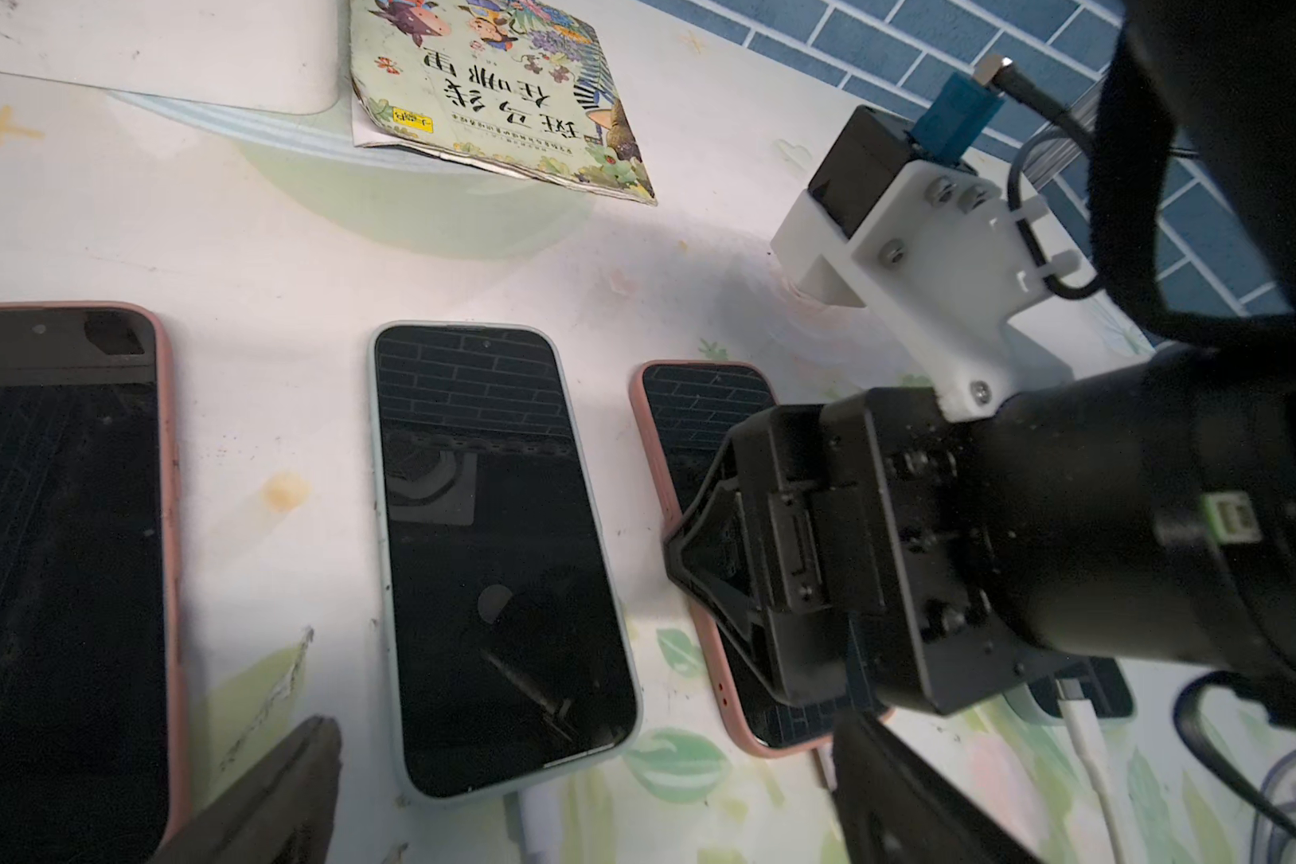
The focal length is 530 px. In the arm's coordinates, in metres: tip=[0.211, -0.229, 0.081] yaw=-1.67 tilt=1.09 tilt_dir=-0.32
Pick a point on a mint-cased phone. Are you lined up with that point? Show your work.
Mint-cased phone: pixel (501, 555)
Where the gripper would land, going straight down: (493, 747)
Gap right in the image ≈ -0.002 m
Gap up in the image ≈ 0.051 m
Image right, in the arm's axes = (cos(yaw), sin(yaw)) = (cos(-1.67), sin(-1.67)) = (-0.099, -0.995)
Image up, in the arm's axes = (-sin(yaw), cos(yaw)) = (0.995, -0.099)
Move = gap right × image right + gap up × image up = -0.002 × (-0.099, -0.995) + 0.051 × (0.995, -0.099) = (0.051, -0.003) m
New position = tip + move = (0.211, -0.229) + (0.051, -0.003) = (0.262, -0.232) m
Distance to move = √(0.051² + (-0.003)²) = 0.051 m
Lined up (within 0.02 m)? 0.051 ≥ 0.02, so no
